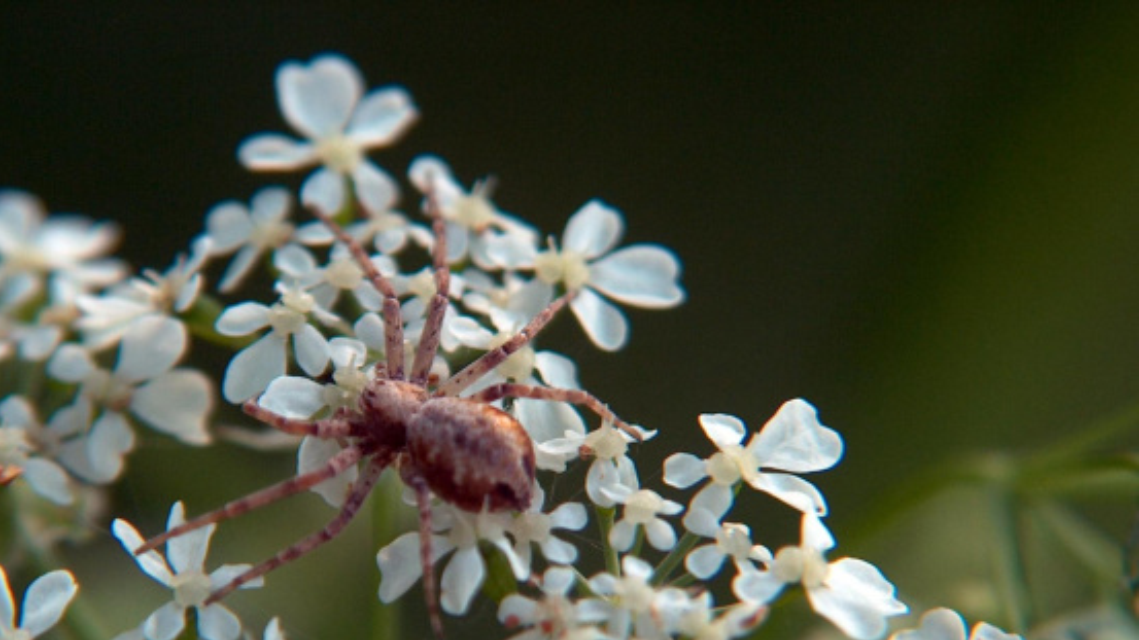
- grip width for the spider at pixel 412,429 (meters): 0.015
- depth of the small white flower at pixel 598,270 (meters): 0.065
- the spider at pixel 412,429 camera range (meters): 0.060
